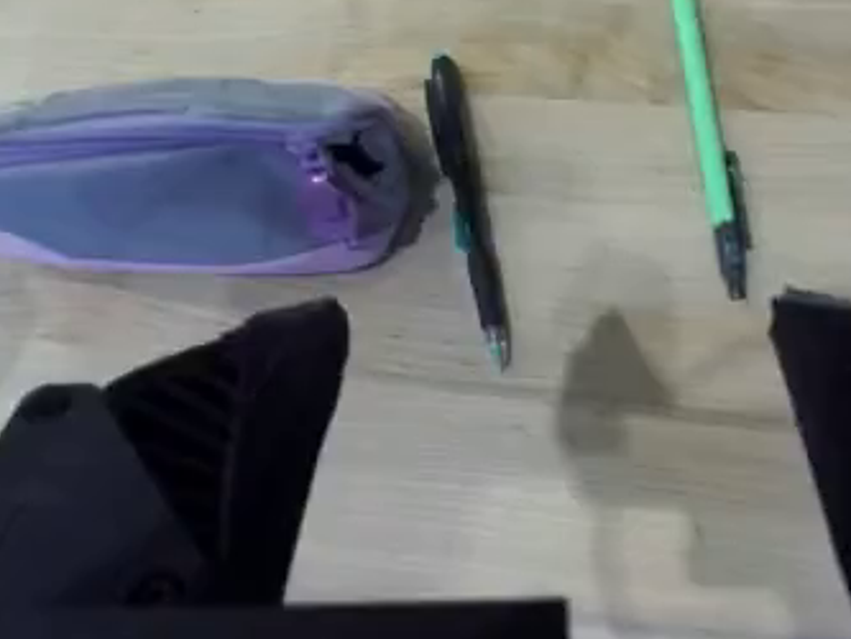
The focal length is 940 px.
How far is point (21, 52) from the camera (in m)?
0.482
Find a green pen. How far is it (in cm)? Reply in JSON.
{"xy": [704, 123], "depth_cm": 40.4}
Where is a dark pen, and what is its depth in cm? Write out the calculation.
Location: (466, 198)
Edges: (437, 55), (504, 370)
Size in the image = √((504 − 437)² + (370 − 55)²) = 322 px
True size ≈ 14.7 cm
Distance from the camera = focal length × true size / size in the image = 940 × 14.7 / 322 = 42.9 cm
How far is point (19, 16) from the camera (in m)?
0.485
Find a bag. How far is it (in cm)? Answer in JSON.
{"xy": [146, 177], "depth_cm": 36.4}
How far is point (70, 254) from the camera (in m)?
0.420
